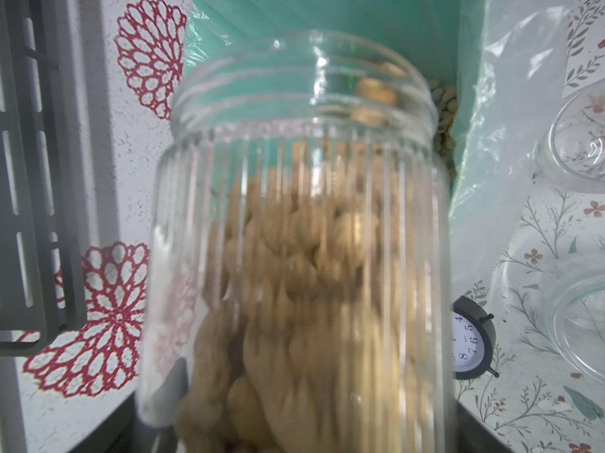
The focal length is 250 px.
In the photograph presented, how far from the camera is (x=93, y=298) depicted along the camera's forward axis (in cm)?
32.6

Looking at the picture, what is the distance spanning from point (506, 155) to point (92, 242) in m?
0.421

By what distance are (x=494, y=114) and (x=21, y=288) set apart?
38.0cm

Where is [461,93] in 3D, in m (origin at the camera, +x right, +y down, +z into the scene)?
(0.065, -0.051, 0.105)

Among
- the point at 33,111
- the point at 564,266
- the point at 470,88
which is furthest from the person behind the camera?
the point at 564,266

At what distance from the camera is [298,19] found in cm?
21.2

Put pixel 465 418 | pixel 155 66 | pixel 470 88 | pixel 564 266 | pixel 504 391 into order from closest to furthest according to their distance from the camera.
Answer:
pixel 465 418, pixel 470 88, pixel 564 266, pixel 504 391, pixel 155 66

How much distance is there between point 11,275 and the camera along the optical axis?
22.8 cm

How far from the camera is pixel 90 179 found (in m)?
0.315

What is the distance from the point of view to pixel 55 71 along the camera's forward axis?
9.33 inches

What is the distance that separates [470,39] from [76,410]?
1.683ft

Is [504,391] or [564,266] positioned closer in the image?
[564,266]

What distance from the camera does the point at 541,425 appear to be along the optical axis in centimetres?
29.7

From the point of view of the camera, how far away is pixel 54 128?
24.3 cm

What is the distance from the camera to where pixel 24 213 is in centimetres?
20.6

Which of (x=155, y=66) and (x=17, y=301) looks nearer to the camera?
(x=17, y=301)

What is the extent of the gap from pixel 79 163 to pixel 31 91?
9.2 cm

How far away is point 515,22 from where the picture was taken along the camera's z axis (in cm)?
9.9

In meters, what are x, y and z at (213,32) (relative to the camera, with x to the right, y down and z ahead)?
(-0.072, -0.146, 0.200)

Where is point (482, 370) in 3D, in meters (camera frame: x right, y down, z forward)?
(0.205, 0.154, 0.297)

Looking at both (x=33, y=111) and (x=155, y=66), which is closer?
(x=33, y=111)

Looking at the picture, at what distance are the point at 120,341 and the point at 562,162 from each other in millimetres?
568

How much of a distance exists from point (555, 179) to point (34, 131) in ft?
1.691
